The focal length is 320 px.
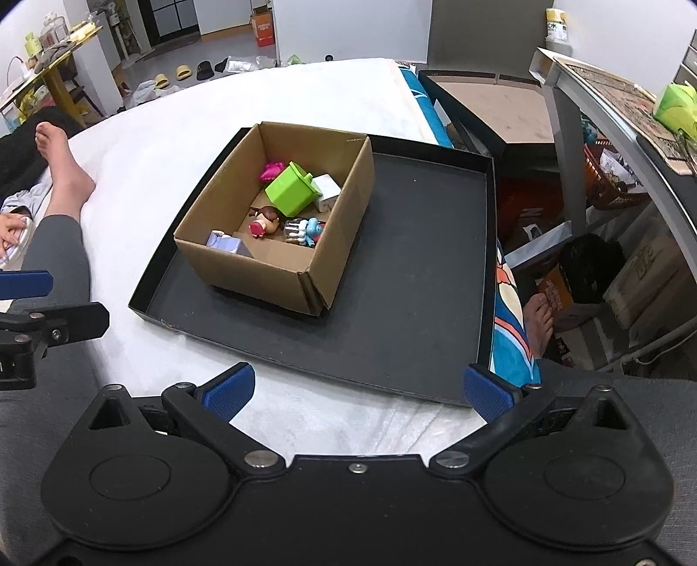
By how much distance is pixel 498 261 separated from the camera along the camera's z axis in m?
0.40

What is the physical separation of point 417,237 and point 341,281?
0.12 m

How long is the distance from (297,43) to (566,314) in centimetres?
176.3

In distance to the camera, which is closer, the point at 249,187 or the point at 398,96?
the point at 249,187

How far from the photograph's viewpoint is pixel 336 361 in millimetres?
344

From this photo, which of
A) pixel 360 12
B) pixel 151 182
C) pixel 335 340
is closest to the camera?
pixel 335 340

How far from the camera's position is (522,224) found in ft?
2.52

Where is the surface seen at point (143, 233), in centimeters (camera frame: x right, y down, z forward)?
(-34.0, -8.8, 42.9)

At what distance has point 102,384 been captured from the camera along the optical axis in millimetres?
318

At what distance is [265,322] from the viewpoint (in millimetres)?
363

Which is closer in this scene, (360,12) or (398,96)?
(398,96)

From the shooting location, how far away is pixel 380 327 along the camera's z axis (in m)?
0.36

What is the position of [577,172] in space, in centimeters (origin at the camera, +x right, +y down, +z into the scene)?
(38.3, -20.4, 44.6)

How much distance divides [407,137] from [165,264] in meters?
0.44

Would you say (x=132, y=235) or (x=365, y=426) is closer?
(x=365, y=426)

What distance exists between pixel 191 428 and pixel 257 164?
416mm

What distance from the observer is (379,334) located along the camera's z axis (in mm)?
359

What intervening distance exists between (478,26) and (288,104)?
60.7 cm

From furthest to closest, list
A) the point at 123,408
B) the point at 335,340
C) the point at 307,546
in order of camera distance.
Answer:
the point at 335,340 > the point at 123,408 > the point at 307,546

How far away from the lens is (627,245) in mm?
633

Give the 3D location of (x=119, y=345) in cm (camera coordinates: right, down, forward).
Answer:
(-32.0, 7.5, 34.5)

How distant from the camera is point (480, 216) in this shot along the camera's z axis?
43.0cm

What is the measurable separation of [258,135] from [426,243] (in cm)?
26.9
